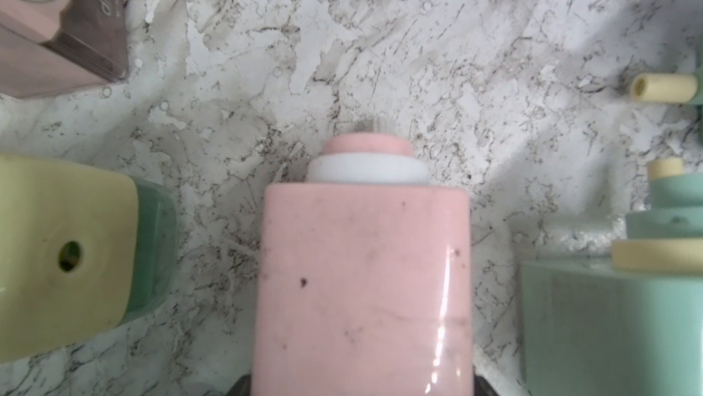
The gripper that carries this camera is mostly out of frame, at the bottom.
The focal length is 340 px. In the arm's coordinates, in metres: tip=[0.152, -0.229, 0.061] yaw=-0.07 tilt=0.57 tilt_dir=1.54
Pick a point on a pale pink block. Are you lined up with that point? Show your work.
Pale pink block: pixel (363, 369)
Where the gripper would land: (356, 390)
Gap right in the picture ≈ 0.002 m
Gap up in the picture ≈ 0.013 m
Picture right, in the arm's axes = (cos(yaw), sin(yaw)) = (cos(-0.07), sin(-0.07)) = (0.998, -0.070)
Picture up, in the arm's axes = (-sin(yaw), cos(yaw)) = (0.070, 0.998)
Move = gap right × picture right + gap up × picture up = 0.002 × (0.998, -0.070) + 0.013 × (0.070, 0.998) = (0.003, 0.013) m
New position = tip + move = (0.152, -0.229) + (0.003, 0.013) = (0.155, -0.216) m
Distance to move = √(0.003² + 0.013²) = 0.013 m
Lined up (within 0.02 m)? 0.013 < 0.02, so yes
